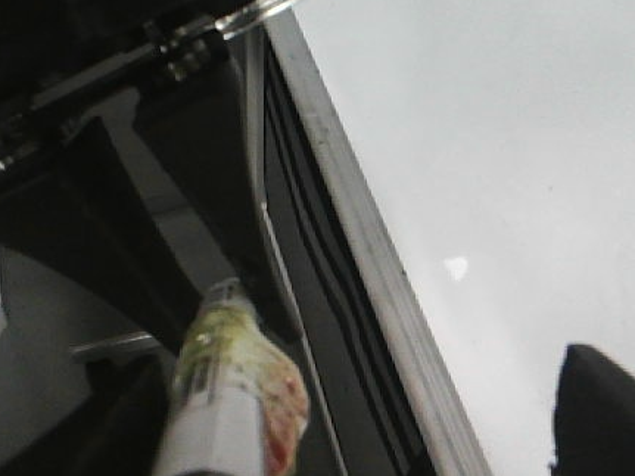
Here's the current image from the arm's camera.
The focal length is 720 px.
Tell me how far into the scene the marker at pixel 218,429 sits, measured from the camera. approx. 3.7 in
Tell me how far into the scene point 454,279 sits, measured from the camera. approx. 11.7 in
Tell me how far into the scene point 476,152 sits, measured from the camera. approx. 12.2 in
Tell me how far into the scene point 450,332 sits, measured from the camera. approx. 11.4 in
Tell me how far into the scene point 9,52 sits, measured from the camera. approx. 5.1 in
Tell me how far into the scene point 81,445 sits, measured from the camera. approx. 3.4 in
